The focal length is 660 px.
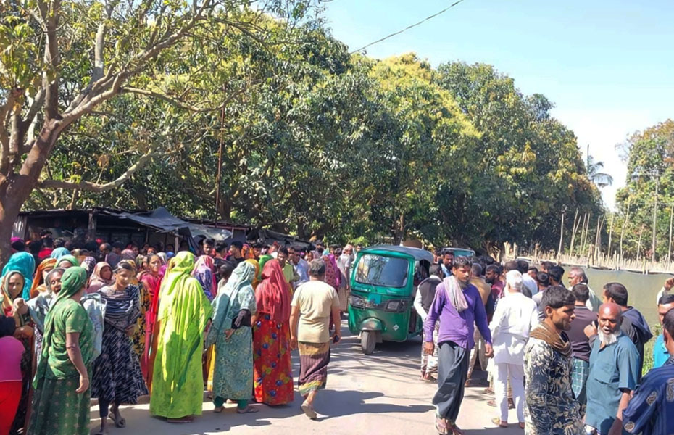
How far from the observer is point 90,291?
6.51m

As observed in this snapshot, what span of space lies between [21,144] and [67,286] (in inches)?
286

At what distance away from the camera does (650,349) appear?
13.7 m

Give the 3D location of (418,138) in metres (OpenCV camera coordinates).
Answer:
(2.86, -2.78, 22.98)

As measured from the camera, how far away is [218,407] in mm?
7453

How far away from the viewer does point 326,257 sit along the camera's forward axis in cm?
1423

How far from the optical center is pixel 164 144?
1553 centimetres

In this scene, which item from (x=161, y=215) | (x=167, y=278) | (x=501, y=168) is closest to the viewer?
(x=167, y=278)

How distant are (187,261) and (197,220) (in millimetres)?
12252

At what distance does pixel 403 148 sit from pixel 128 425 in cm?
1687

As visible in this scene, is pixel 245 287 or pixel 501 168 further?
pixel 501 168

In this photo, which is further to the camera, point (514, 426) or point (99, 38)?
point (99, 38)

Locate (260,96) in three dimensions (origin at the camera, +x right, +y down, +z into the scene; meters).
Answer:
(-2.31, -3.67, 19.84)

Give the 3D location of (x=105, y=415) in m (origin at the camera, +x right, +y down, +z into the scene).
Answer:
(-2.27, 1.93, 6.42)

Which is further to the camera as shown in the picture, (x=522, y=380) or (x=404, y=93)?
(x=404, y=93)

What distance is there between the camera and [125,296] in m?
6.48

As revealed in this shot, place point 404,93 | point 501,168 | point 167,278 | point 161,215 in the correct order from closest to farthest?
point 167,278 < point 161,215 < point 404,93 < point 501,168

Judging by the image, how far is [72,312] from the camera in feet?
17.4

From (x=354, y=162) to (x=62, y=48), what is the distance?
9115mm

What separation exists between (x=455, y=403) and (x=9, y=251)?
7.89 m

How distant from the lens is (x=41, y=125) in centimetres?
1825

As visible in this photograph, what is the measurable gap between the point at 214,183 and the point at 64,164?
482 cm

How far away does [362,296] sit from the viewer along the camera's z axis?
1170cm
